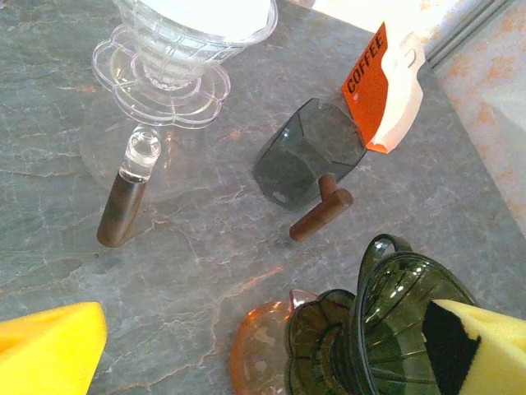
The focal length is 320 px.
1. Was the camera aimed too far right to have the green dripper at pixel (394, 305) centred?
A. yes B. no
B
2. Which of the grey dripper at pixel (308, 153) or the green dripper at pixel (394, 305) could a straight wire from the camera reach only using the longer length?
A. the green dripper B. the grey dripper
B
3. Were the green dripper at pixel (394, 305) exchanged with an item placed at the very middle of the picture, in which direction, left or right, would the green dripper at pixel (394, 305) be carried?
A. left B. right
A
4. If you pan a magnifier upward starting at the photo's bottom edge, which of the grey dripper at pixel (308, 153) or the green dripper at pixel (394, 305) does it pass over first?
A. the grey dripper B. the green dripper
B
